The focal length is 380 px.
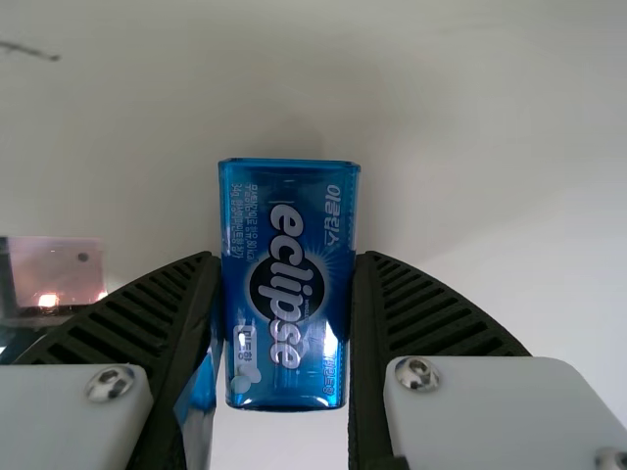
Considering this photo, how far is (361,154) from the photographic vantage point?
121mm

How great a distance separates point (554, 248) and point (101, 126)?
157 millimetres

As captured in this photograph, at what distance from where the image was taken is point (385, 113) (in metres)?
0.119

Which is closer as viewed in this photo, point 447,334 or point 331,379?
point 447,334

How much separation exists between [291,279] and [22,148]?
3.35 inches

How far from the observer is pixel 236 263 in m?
0.108

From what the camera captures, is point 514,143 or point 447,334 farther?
point 514,143

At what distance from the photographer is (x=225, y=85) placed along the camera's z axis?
111 mm

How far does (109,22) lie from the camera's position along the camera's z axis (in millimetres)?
103

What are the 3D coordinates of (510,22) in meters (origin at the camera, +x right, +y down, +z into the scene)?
(0.062, -0.065, 0.118)

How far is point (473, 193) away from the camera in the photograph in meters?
0.130

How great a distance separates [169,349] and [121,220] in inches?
2.09

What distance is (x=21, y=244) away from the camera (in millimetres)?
113

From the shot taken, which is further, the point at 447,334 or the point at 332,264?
the point at 332,264

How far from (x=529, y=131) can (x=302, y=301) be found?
0.094 metres

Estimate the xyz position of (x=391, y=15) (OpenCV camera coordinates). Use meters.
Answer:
(0.023, -0.064, 0.113)

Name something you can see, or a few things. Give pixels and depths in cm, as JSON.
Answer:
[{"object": "blue box", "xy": [287, 343], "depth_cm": 11.2}]

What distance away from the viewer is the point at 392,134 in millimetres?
121
